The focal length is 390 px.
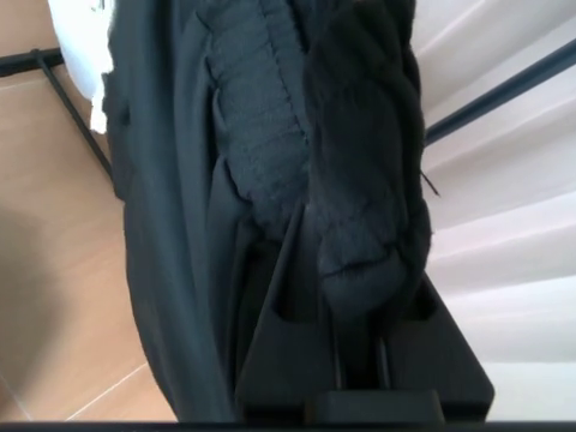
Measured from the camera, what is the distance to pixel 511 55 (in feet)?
1.827

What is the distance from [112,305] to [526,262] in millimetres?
978

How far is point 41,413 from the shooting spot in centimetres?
89.8

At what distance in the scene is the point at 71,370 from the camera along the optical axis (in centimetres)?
94.8

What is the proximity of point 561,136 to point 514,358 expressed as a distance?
52.6 centimetres

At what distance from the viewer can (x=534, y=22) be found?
1.728 ft

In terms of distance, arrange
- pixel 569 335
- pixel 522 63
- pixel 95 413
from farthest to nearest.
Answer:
pixel 95 413 → pixel 569 335 → pixel 522 63

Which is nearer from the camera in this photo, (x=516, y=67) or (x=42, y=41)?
(x=516, y=67)

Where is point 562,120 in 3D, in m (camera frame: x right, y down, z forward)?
(0.430, -0.150, 0.576)

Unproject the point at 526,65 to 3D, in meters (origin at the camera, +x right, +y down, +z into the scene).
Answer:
(0.346, -0.219, 0.537)

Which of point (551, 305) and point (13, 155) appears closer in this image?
point (551, 305)

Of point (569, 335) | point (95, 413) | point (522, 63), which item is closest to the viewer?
point (522, 63)

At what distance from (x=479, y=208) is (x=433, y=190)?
0.110 meters

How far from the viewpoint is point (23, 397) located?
890 millimetres

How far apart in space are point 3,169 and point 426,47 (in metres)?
1.035

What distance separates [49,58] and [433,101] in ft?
3.473

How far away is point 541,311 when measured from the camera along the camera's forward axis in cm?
73.8

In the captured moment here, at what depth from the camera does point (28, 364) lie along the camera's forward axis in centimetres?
91.1

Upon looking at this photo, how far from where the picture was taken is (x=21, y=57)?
3.543 ft

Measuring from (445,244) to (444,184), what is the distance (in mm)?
141

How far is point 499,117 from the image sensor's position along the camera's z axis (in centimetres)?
64.4

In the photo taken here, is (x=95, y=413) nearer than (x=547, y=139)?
No

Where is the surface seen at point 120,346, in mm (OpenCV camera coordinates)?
(-427, 334, 1012)
